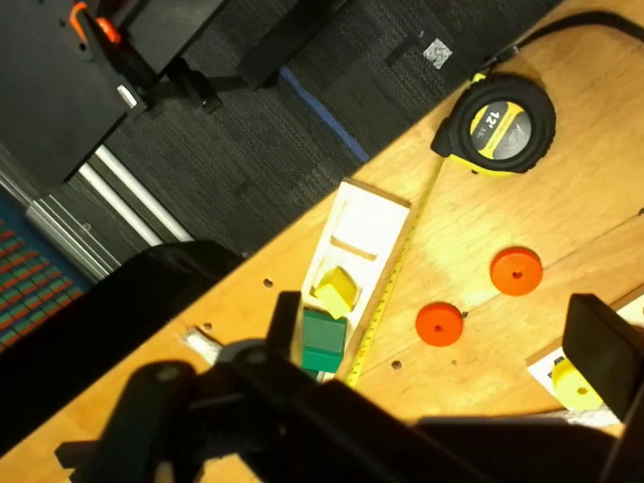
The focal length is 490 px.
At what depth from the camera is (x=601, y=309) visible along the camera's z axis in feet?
0.453

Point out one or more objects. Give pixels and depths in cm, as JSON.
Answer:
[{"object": "table", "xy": [609, 128], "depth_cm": 31.3}, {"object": "wooden tray", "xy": [375, 221], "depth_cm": 37.6}]

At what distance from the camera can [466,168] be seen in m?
0.345

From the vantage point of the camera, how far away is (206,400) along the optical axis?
11.0 cm

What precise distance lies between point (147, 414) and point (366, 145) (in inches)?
47.80

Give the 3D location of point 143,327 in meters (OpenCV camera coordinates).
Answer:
(-0.416, 0.201, 1.166)

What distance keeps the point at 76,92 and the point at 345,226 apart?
303 mm

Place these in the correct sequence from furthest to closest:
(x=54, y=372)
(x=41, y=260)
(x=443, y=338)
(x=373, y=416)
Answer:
(x=41, y=260) > (x=54, y=372) > (x=443, y=338) > (x=373, y=416)

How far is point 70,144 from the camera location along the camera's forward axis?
512mm

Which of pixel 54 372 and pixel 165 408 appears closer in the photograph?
pixel 165 408

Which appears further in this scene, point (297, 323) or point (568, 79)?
point (568, 79)

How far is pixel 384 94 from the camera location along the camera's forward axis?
120.9 centimetres

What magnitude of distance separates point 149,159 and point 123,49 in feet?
3.355

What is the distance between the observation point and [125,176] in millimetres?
1425

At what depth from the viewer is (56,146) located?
1.695 feet

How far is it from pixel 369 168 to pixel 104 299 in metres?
1.034

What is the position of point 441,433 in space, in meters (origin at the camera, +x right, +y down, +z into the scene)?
(0.022, 0.036, 0.091)

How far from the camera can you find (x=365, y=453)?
0.259ft
